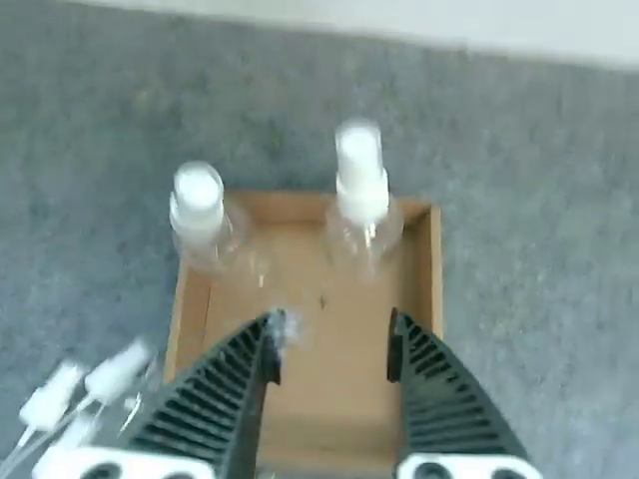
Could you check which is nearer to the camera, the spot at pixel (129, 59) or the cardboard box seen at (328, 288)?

the cardboard box seen at (328, 288)

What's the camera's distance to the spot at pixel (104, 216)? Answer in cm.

32.6 centimetres

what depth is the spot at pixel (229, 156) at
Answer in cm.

33.4 centimetres

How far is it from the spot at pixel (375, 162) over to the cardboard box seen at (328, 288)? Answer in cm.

13.9 centimetres

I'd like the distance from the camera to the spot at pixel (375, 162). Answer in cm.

17.9 centimetres

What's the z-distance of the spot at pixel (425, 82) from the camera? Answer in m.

0.343 metres

